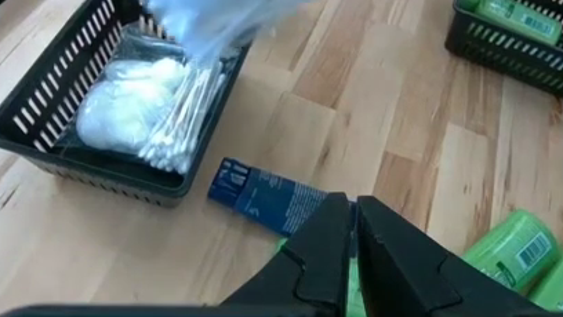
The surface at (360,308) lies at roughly 25.4 cm from the camera.
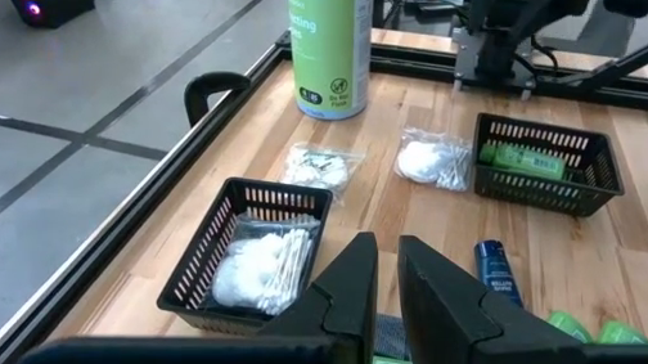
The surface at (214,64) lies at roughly 274.2 cm from the camera.
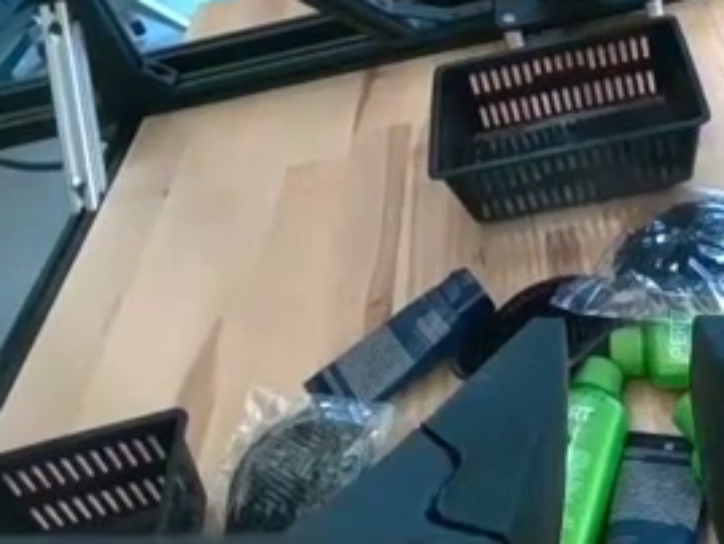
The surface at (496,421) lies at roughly 7.6 cm from the camera.
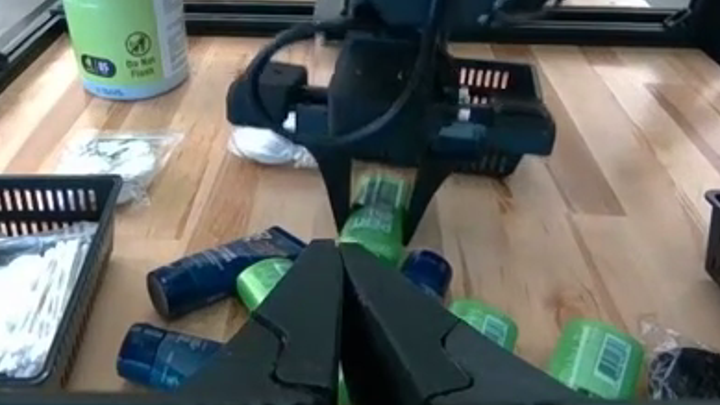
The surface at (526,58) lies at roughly 66.6 cm from the camera.
